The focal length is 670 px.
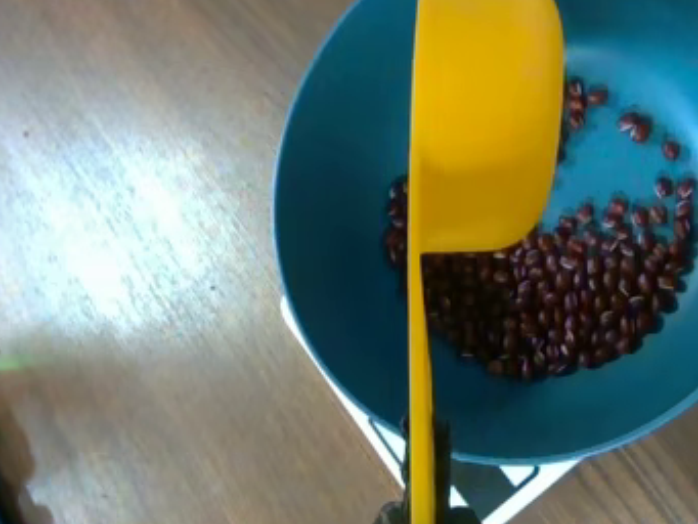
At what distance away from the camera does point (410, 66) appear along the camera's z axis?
0.26m

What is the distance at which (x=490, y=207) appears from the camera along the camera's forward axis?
129 mm

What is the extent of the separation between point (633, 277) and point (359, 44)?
0.13 metres

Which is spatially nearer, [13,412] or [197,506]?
[197,506]

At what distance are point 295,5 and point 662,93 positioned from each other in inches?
8.68

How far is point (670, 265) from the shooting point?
220 millimetres

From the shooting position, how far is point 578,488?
0.878 feet

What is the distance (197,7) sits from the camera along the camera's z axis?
1.373 feet

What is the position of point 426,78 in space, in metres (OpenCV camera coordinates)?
(0.015, -0.033, 0.123)

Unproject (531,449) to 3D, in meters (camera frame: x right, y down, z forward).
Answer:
(0.053, 0.055, 0.186)

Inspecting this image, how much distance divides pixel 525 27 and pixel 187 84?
322 mm

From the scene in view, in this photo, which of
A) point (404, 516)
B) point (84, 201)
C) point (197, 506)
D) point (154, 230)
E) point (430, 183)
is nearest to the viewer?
point (404, 516)

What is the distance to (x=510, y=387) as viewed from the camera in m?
0.24

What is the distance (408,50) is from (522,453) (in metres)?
0.15

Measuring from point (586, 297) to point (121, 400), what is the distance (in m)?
0.30

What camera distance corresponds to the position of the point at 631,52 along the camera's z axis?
230 millimetres

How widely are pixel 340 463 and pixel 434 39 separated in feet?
0.82

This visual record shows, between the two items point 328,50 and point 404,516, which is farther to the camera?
point 328,50

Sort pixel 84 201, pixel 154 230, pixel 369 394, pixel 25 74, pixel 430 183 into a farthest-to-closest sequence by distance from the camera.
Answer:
pixel 25 74
pixel 84 201
pixel 154 230
pixel 369 394
pixel 430 183

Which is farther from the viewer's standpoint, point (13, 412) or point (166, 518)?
point (13, 412)

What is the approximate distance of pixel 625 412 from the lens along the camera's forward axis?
190 mm

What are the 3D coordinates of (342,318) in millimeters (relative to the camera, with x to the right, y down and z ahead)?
(-1, 21, 243)

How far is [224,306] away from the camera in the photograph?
382 mm
